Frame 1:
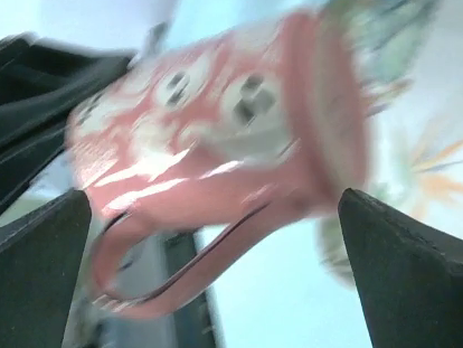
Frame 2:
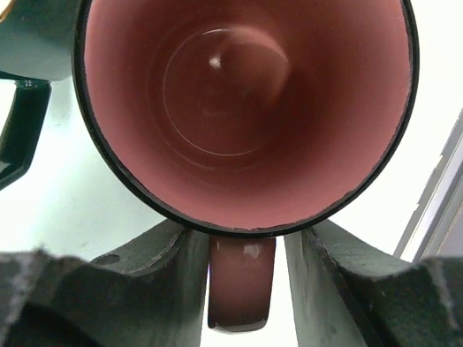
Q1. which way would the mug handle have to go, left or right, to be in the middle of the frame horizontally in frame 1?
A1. Right

